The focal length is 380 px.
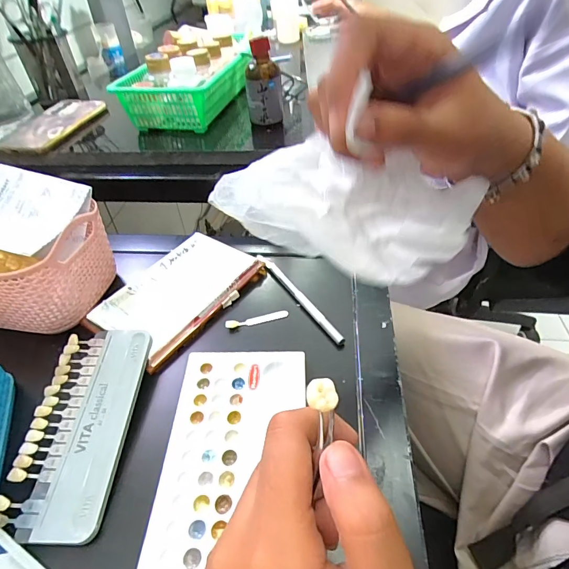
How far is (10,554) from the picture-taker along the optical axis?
0.214 meters

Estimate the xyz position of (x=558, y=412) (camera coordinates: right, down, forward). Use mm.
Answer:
(247, 115, 342)

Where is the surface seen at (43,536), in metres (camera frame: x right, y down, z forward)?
(-0.141, 0.147, 0.222)

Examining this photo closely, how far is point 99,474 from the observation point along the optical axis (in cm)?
24.6

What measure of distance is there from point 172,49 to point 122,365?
432 mm

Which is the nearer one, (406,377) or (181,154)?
(406,377)

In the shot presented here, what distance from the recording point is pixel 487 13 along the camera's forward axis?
0.502 m

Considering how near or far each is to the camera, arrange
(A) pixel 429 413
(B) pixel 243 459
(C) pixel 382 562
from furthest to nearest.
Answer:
(A) pixel 429 413, (B) pixel 243 459, (C) pixel 382 562

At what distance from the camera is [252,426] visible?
0.856 feet

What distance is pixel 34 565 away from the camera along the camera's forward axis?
21.4 centimetres

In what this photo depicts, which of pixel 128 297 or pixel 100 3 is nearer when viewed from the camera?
pixel 128 297

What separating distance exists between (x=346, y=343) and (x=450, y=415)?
0.147 m

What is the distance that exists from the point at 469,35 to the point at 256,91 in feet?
1.058

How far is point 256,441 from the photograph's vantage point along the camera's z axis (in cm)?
25.2

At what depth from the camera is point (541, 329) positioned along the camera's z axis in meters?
1.110

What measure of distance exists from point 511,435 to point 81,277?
406 mm

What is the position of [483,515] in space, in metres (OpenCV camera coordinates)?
(0.186, 0.215, 0.355)

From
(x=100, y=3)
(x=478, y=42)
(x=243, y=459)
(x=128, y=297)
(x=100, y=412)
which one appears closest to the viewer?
(x=243, y=459)

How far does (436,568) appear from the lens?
15.90 inches

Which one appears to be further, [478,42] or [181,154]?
[478,42]

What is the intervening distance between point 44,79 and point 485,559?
34.82 inches

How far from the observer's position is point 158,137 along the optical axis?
49.8 cm

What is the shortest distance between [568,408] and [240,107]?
0.558 m
